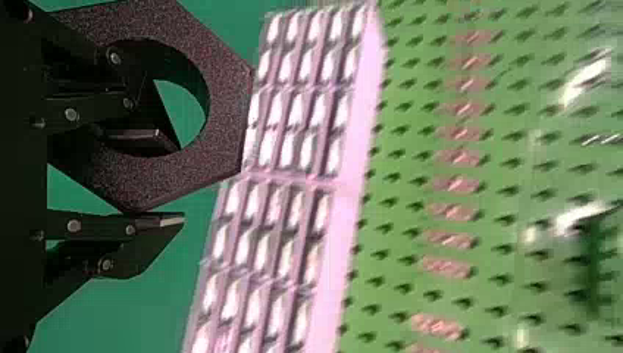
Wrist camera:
I'm checking: the spot at pixel (522, 49) further than 82 centimeters from the camera?
No
Identify the one closer to the camera: the spot at pixel (384, 196) or the spot at pixel (494, 333).
The spot at pixel (494, 333)
How do the spot at pixel (575, 215) and the spot at pixel (554, 24) compare, which is closer to the camera?
The spot at pixel (575, 215)
Report the depth value at the spot at pixel (229, 216). No need to be exact.
55 centimeters
How far is the spot at pixel (575, 215) located from the spot at pixel (384, 196)? No need to be exact.
30 centimeters
How far is the spot at pixel (229, 216) from the spot at pixel (554, 24)? No need to be exact.
68 centimeters
Could you estimate how far the spot at pixel (391, 178) is from the camera? No need to be exact.
62 centimeters
